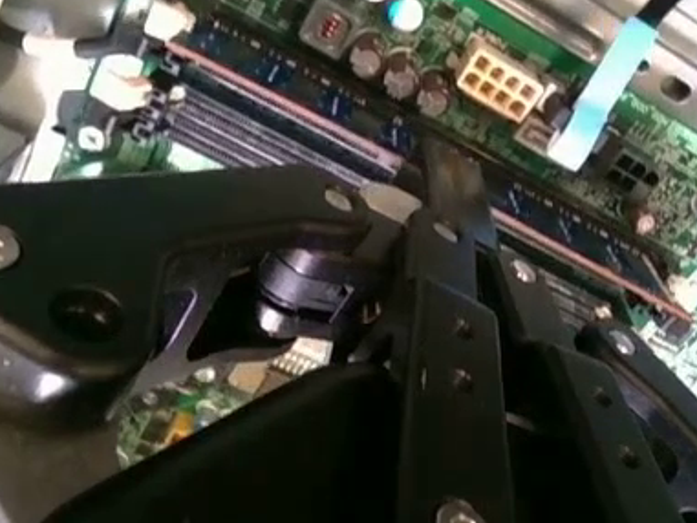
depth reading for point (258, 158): 182mm
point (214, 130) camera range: 179mm
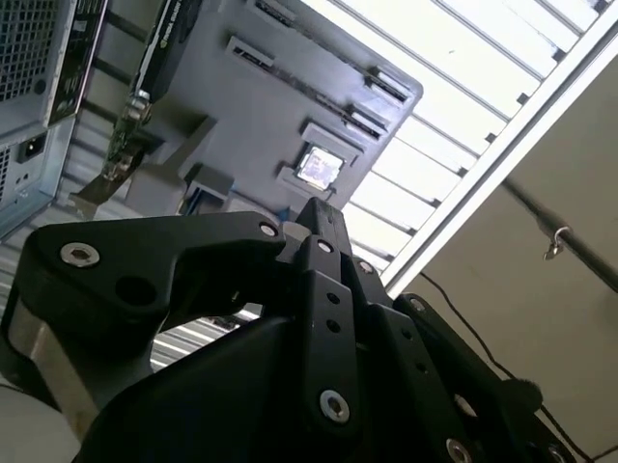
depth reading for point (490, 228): 1358mm
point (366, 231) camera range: 405mm
